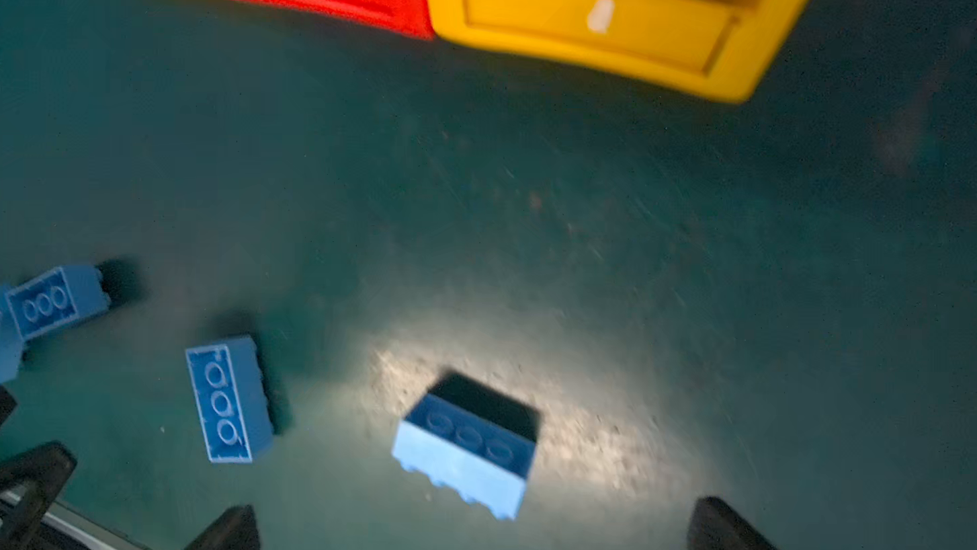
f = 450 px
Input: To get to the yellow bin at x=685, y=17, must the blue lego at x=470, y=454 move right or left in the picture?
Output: Right.
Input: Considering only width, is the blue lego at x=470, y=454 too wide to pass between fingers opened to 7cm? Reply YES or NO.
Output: NO.
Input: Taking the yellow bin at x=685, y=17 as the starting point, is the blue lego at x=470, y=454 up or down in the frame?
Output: Down.
